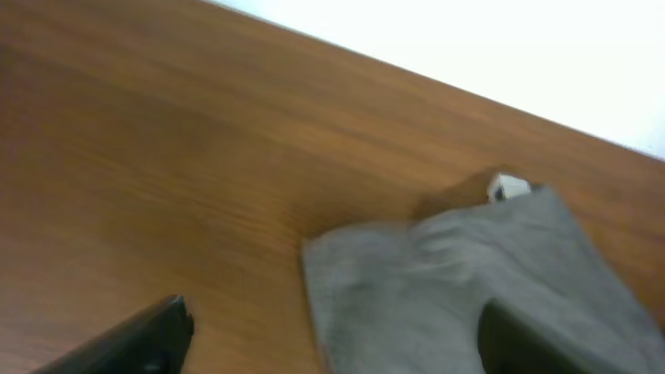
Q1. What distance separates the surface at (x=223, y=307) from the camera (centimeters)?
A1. 31.5

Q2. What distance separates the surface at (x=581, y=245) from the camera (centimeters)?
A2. 37.2

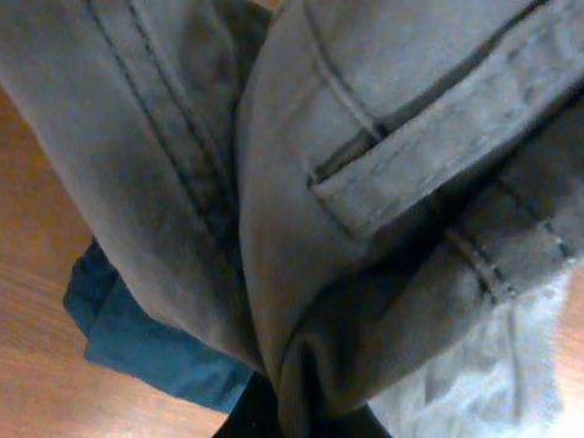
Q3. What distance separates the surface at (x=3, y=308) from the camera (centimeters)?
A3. 32.0

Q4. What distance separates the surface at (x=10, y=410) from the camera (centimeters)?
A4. 31.6

